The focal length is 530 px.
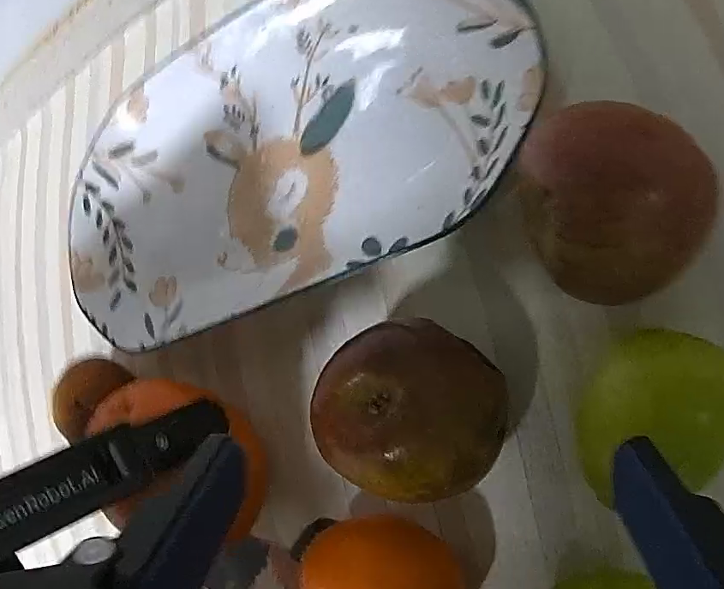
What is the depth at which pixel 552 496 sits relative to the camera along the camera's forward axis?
0.145 m

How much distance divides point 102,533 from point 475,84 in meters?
0.275

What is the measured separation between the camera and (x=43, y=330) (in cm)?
27.6

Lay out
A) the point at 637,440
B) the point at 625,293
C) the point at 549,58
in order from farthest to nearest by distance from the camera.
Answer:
the point at 549,58, the point at 625,293, the point at 637,440

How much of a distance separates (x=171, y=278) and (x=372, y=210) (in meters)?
0.096

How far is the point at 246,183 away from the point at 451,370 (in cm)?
11.8

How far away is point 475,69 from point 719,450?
137mm

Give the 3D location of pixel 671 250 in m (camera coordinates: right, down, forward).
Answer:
(0.070, -0.010, 0.106)

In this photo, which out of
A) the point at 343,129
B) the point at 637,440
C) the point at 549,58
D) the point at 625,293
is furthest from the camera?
the point at 343,129

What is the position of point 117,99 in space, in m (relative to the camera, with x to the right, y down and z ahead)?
(-0.142, -0.109, 0.265)

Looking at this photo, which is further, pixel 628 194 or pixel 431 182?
pixel 431 182

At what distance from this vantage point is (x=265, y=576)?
190mm

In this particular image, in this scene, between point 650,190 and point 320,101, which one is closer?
point 650,190

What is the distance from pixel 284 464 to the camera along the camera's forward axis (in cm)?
18.9

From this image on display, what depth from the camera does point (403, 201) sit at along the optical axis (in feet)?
0.543

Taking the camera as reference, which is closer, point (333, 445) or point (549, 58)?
point (333, 445)

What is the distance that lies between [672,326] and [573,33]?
104 millimetres

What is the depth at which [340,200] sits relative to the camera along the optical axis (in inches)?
7.02

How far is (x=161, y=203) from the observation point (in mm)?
223

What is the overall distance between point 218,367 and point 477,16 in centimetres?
16.4

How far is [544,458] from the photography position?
0.148 meters

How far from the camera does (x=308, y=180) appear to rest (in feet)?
0.612

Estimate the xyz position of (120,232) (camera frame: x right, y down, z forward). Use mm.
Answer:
(-117, -29, 234)
